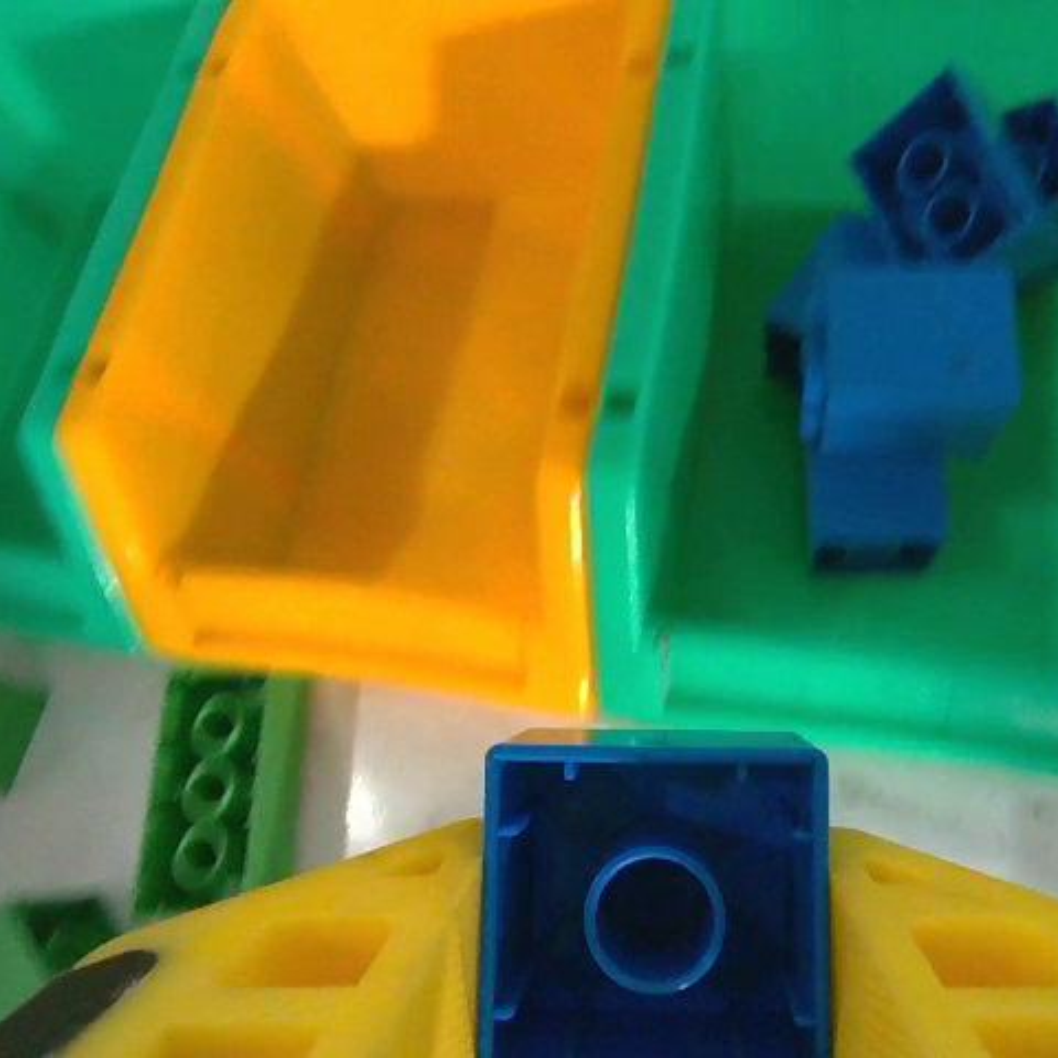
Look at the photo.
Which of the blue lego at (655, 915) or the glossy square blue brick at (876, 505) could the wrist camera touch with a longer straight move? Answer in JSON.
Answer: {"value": "the glossy square blue brick"}
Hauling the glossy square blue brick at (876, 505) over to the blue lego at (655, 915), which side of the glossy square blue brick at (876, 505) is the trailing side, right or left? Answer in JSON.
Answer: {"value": "right"}
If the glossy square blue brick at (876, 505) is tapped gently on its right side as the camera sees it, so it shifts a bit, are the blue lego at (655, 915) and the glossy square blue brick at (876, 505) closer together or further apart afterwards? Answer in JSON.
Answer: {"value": "closer together"}
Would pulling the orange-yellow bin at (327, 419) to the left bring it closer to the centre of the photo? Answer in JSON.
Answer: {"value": "no"}
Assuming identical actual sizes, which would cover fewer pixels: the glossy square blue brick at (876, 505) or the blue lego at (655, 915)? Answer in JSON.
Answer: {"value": "the glossy square blue brick"}
